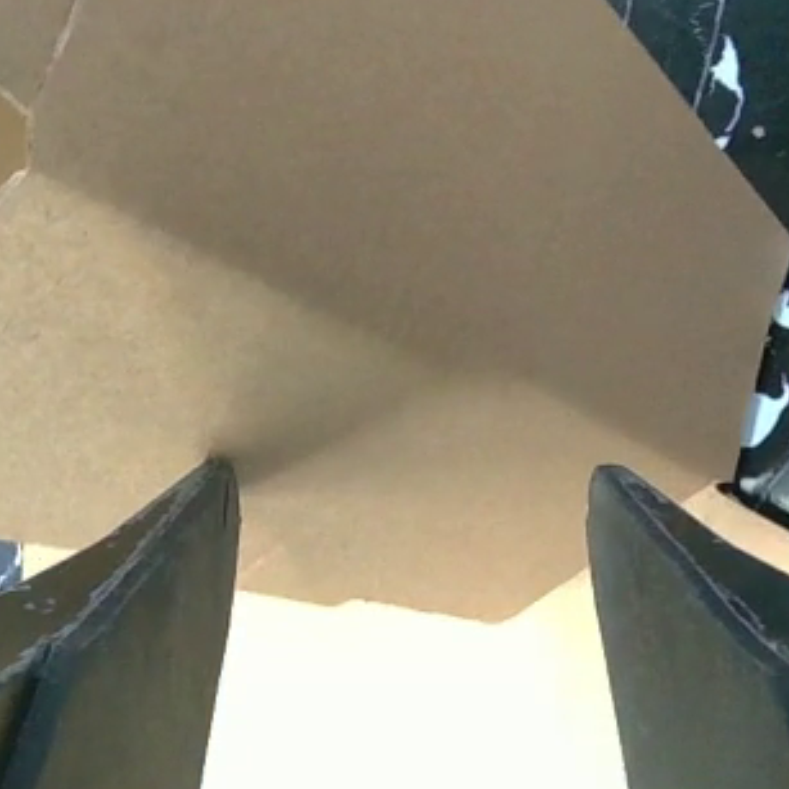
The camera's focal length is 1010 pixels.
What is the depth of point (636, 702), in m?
0.12
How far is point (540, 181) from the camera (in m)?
0.15
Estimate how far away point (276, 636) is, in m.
0.35
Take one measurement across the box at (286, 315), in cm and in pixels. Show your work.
True span ≈ 12.2 cm
Endpoints: (13, 537), (630, 37)
Span in pixels = √((630 − 13)² + (537 − 37)²) = 794 px
